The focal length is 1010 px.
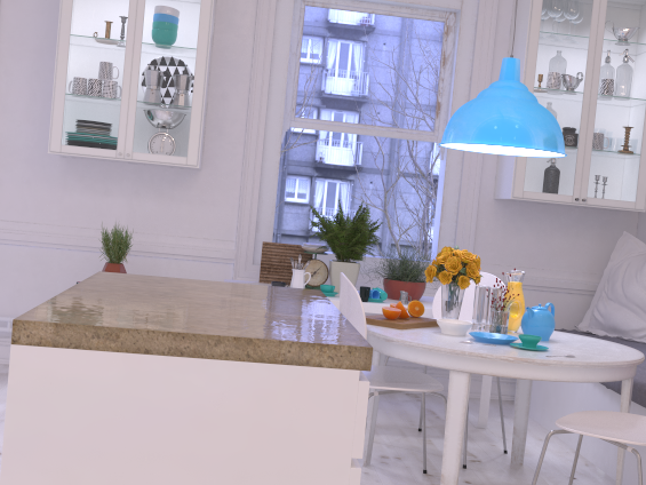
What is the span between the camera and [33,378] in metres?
1.84

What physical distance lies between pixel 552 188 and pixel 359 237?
47.6 inches

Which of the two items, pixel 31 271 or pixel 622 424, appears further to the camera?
pixel 31 271

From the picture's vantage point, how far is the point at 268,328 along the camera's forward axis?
202cm

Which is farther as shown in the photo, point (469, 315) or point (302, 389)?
point (469, 315)

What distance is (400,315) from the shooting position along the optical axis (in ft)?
13.9

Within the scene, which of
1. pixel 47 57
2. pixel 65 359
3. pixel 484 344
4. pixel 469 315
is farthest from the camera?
pixel 47 57

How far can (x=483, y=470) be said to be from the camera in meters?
4.44

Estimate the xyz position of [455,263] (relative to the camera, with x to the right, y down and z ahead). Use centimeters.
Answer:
(56, 9, 426)

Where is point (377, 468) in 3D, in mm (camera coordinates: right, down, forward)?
(235, 965, 4321)

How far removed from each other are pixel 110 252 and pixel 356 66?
192 centimetres

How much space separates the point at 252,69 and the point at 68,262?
1579 mm

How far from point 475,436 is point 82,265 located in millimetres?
2524

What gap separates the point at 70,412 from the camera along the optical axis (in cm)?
185

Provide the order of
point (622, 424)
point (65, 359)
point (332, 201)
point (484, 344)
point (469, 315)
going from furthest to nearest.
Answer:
point (332, 201) > point (469, 315) > point (484, 344) > point (622, 424) > point (65, 359)

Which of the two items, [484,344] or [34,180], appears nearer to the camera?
[484,344]

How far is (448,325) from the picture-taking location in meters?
4.01

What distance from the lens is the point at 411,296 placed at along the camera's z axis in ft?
18.0

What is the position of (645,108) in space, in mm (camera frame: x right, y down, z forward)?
(1894, -789, 5895)

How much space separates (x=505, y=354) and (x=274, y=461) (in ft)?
6.14

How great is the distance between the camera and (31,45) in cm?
597

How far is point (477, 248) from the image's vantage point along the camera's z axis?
20.5 feet

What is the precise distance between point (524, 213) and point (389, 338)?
8.91ft
